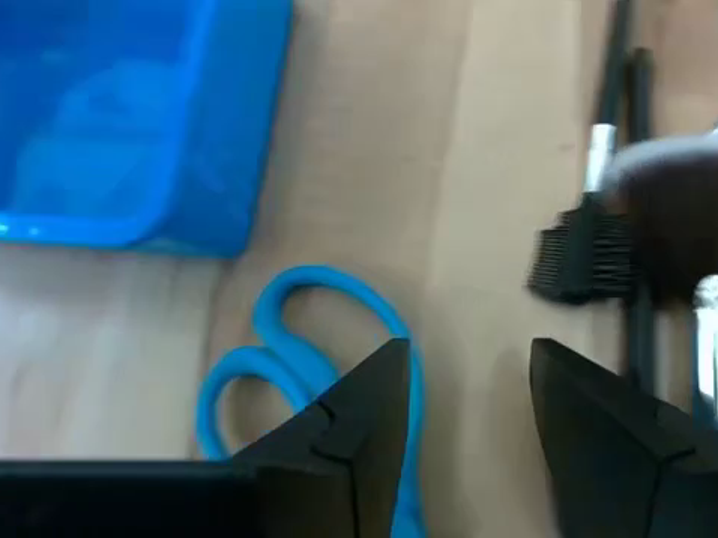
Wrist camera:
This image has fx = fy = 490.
[INFO] gripper line to the blue basket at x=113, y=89, vertical (wrist cam): Up 5.8 centimeters
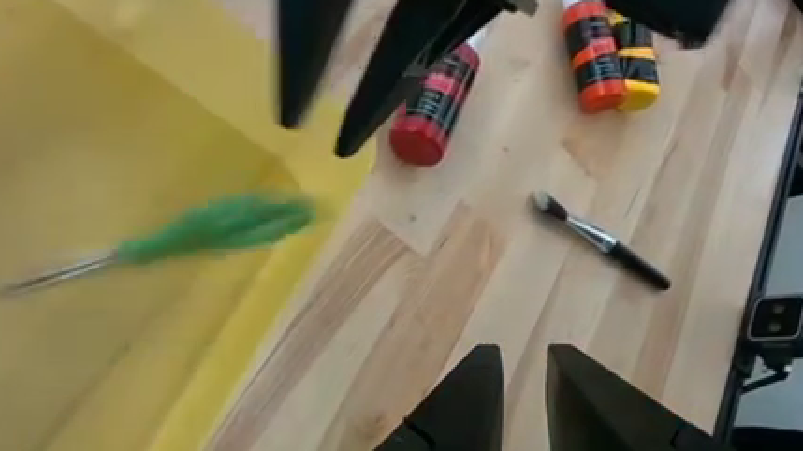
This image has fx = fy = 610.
[INFO] gripper line to the yellow tray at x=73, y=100, vertical (wrist cam): Up 3.2 centimeters
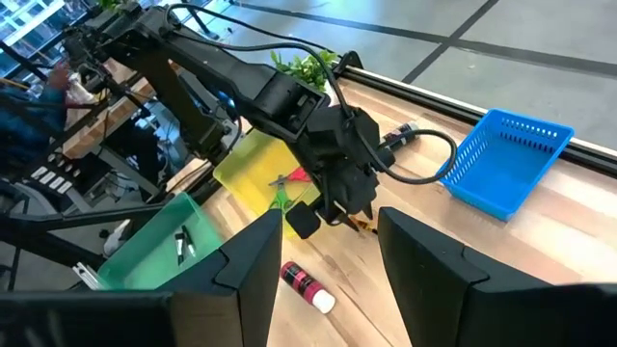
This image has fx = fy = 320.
[INFO] gripper line to the red paint bottle, vertical (wrist cam): Down 27.5 centimeters
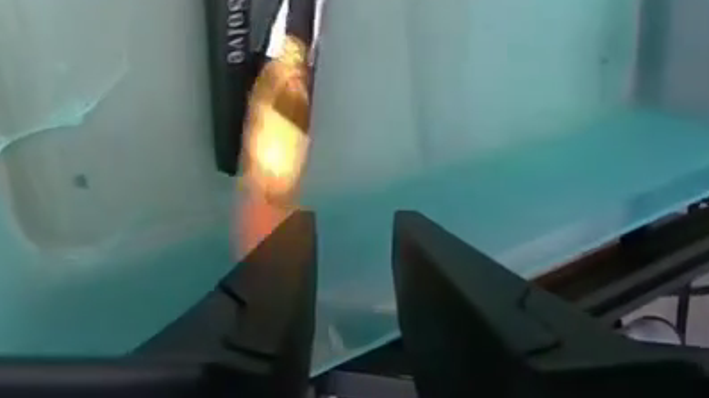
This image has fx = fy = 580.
[INFO] gripper line to the thin black paintbrush at x=225, y=90, vertical (wrist cam): Up 1.6 centimeters
